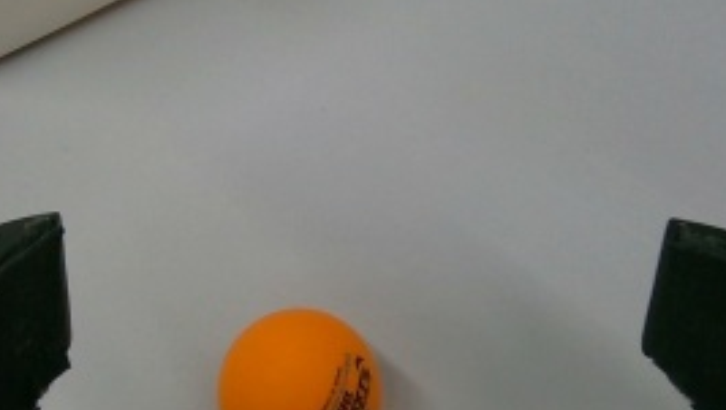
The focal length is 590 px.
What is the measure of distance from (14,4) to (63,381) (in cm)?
17.2

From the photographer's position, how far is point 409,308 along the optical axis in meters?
0.181

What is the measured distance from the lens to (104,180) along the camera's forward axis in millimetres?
211

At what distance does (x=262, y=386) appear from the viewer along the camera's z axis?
13.0 centimetres

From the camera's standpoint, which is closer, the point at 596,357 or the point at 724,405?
the point at 724,405

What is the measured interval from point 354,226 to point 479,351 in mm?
56

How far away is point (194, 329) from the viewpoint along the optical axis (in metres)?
0.174

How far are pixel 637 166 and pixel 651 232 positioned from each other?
0.029 m

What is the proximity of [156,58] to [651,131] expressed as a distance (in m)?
0.205

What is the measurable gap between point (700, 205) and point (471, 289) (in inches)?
3.37

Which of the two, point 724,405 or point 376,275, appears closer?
point 724,405

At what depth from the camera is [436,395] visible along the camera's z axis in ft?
0.540

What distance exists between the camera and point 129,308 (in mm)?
178

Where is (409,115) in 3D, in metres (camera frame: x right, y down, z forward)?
(0.018, -0.035, 0.236)

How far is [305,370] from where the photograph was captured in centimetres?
13.0

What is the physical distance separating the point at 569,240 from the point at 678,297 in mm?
107

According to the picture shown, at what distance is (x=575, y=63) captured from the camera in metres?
0.257

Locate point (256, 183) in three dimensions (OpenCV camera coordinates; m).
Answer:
(-0.039, -0.008, 0.211)

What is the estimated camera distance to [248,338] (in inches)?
5.52

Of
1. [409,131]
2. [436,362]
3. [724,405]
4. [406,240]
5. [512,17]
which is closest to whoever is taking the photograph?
[724,405]

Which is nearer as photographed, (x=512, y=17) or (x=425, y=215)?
(x=425, y=215)

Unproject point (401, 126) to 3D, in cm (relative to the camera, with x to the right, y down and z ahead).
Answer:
(1.4, -3.1, 23.2)

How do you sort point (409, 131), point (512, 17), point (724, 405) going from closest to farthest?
point (724, 405)
point (409, 131)
point (512, 17)
